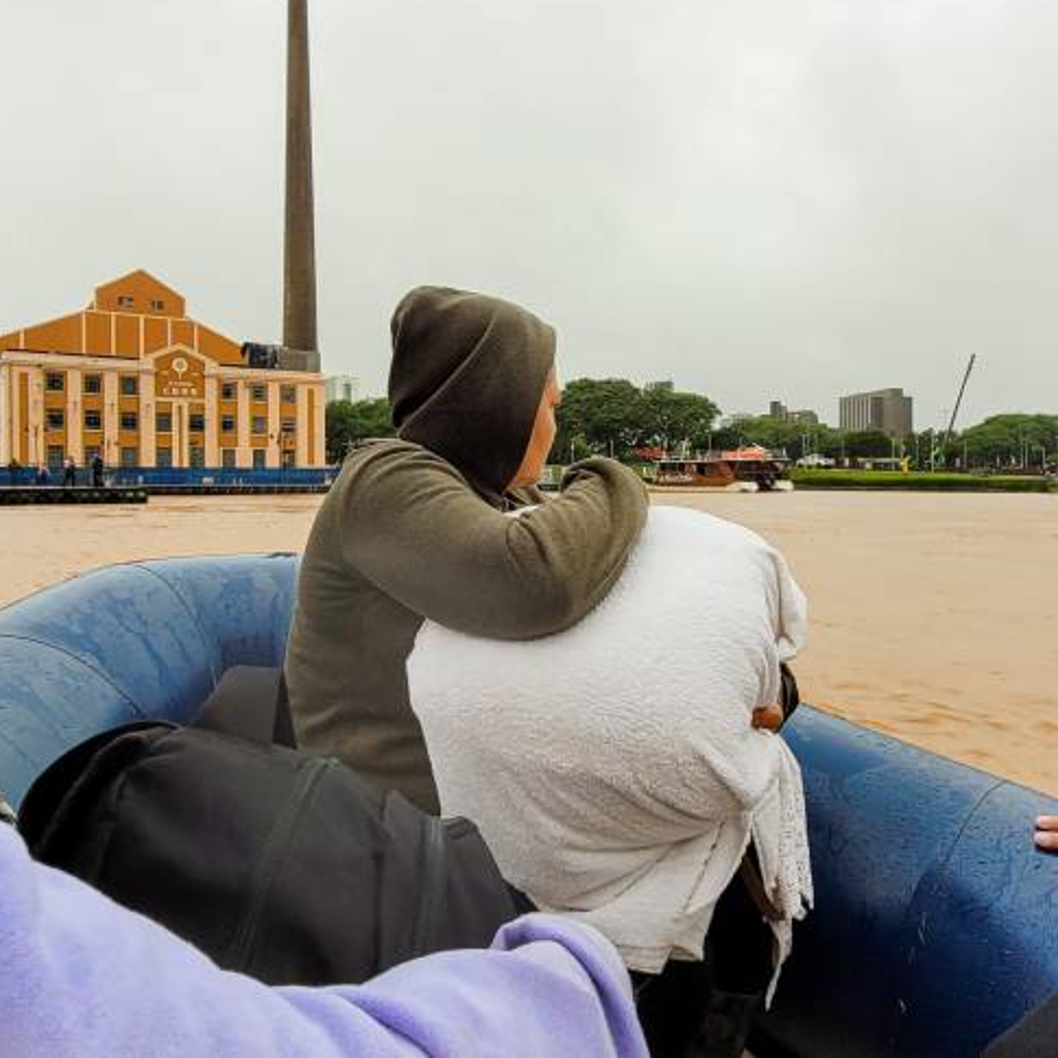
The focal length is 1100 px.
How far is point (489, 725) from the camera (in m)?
1.486
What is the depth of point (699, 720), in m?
1.451
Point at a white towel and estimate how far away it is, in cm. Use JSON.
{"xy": [633, 740], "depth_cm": 144.5}
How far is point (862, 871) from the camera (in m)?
1.797
